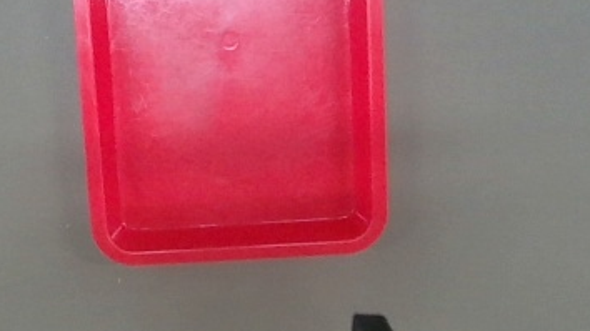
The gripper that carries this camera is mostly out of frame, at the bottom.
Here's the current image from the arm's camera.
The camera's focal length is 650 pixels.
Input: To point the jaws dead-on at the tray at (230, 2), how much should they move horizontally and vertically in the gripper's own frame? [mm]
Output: 33 millimeters right, 91 millimeters up
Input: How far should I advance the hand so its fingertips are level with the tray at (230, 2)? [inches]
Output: 16.8 inches
